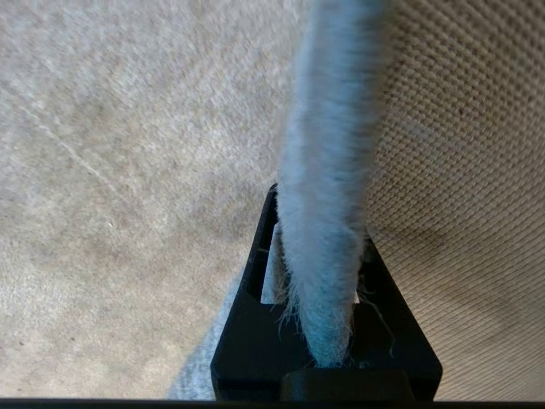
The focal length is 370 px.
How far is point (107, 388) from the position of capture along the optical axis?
1.332 feet

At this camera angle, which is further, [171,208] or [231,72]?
[171,208]

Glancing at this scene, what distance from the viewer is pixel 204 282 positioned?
0.311m

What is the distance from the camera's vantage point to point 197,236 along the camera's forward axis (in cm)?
28.5

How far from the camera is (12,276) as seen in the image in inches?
12.53

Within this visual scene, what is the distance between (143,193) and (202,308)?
0.123 m

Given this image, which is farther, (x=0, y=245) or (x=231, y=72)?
(x=0, y=245)

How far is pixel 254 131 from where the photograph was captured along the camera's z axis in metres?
0.239

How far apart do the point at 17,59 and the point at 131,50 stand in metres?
0.074

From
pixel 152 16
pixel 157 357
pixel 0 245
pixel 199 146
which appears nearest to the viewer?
pixel 152 16

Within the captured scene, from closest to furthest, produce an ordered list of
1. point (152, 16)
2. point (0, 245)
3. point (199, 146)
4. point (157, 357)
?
point (152, 16) < point (199, 146) < point (0, 245) < point (157, 357)

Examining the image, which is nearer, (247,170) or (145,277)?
(247,170)

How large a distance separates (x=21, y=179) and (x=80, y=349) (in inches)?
7.74

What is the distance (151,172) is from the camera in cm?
25.8

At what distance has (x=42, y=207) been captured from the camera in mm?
277

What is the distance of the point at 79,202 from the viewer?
273mm

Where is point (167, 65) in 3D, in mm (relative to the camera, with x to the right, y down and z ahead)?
(-64, -85, 219)

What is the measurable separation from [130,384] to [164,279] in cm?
17.5

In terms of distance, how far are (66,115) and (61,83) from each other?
20mm

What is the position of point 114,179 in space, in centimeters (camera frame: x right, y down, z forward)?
(-11.4, -1.8, 26.2)

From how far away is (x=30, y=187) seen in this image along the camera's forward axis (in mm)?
269

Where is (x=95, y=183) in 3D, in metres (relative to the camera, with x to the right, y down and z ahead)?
(-0.129, -0.016, 0.264)

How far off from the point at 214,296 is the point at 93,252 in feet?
0.353
